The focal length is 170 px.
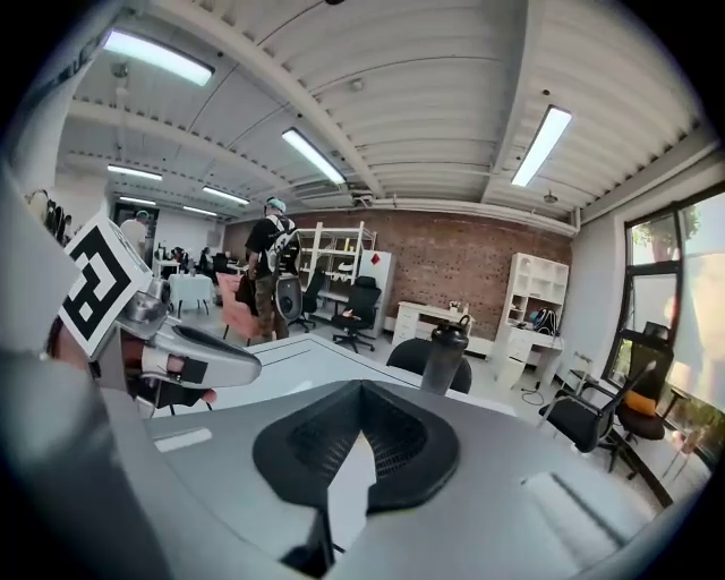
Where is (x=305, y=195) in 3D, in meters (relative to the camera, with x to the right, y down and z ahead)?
(-1.214, -2.091, 3.222)

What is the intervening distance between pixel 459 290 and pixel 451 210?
54.59 inches

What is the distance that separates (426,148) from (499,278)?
229.5cm

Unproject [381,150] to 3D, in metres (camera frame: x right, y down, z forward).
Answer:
(0.254, -1.983, 1.934)

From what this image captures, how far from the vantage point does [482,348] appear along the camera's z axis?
100.54 inches

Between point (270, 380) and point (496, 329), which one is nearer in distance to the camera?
point (270, 380)

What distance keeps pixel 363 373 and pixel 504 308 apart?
9.755 feet

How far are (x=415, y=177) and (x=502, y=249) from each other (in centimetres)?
191.8

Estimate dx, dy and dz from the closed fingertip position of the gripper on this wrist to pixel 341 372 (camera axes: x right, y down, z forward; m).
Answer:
(-0.057, 0.181, 0.379)

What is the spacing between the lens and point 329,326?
313.1 cm

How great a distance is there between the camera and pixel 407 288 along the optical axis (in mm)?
3125

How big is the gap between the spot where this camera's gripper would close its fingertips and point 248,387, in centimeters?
38.3

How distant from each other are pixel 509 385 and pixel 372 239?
3.297 meters

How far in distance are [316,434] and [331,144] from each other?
284.5 cm

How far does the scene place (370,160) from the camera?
219.7 cm

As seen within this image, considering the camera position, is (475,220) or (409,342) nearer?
(409,342)

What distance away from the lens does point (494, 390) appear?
5.421ft

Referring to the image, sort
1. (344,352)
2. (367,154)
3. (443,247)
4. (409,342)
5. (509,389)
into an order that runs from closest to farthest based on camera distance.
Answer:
(344,352) < (409,342) < (509,389) < (367,154) < (443,247)

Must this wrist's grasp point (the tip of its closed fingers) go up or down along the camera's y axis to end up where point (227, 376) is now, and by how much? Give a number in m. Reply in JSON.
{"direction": "down", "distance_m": 0.021}

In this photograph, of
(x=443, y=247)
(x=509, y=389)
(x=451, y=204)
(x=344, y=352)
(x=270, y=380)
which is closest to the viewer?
(x=270, y=380)

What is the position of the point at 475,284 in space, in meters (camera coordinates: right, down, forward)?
(1.931, -0.159, 2.625)

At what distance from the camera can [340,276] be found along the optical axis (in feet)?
9.673

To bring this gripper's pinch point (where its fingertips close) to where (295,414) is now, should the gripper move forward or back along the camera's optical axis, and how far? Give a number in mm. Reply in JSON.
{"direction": "back", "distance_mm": 51}

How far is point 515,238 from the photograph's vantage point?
227.4cm

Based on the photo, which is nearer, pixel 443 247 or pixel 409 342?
pixel 409 342

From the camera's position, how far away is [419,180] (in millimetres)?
2501

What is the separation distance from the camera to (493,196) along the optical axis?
2238mm
